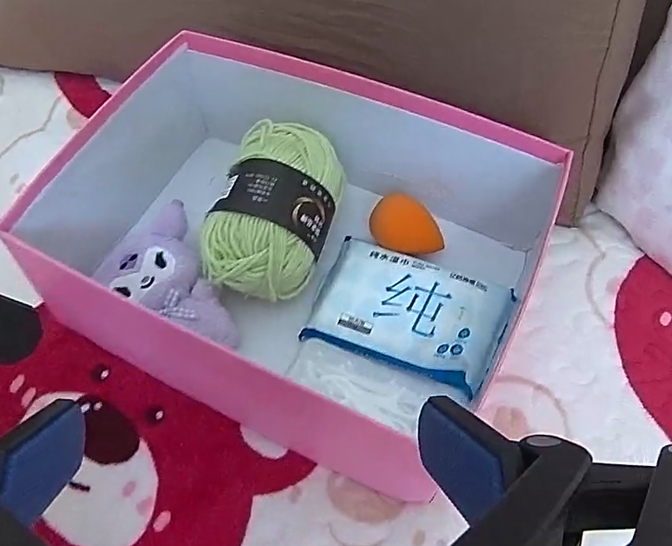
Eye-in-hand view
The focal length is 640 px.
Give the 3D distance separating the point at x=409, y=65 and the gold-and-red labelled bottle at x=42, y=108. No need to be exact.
Not in the image
Depth of the orange sponge at x=403, y=224 from the viewer? No need to be exact.
44 cm
Estimate, in the real 3D scene, the distance from the point at x=596, y=322 to the purple plush at x=163, y=283. No need to be exact.
30 cm
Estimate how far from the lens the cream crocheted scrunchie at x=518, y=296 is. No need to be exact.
No cream crocheted scrunchie in view
Where in the image can you see a green yarn ball?
x=274, y=217
